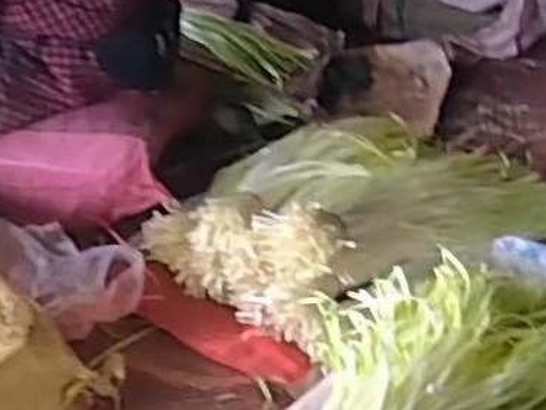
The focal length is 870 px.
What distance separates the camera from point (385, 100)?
6.877 feet

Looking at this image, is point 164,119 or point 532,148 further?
point 532,148

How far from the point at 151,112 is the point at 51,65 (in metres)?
0.196

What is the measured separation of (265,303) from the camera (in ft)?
4.086

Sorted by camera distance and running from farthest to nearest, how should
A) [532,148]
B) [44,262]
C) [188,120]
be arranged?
[532,148] > [188,120] > [44,262]

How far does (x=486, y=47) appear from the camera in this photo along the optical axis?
2.340 metres

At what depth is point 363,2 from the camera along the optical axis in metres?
2.477

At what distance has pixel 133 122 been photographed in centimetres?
145.4

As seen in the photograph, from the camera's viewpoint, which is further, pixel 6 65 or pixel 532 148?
pixel 532 148

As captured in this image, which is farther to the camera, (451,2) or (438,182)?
(451,2)

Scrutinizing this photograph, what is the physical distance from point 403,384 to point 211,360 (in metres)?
0.516

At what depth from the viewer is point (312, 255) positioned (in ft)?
3.823

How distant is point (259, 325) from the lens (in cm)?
128.9

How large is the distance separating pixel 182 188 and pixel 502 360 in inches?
36.14

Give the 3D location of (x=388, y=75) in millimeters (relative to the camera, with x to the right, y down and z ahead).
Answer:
(284, -318, 2118)

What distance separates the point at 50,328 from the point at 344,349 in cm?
34.4

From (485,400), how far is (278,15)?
4.640 ft

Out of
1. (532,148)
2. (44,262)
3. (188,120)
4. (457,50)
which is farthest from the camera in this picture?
(457,50)

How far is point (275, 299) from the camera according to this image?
1.229m

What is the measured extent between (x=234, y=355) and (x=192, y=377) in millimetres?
70

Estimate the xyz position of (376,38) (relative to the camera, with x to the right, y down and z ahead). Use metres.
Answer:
(0.301, -0.480, 2.491)

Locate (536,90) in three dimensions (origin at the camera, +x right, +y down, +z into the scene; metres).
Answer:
(0.654, -0.285, 2.138)

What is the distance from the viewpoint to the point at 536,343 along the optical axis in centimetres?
87.8
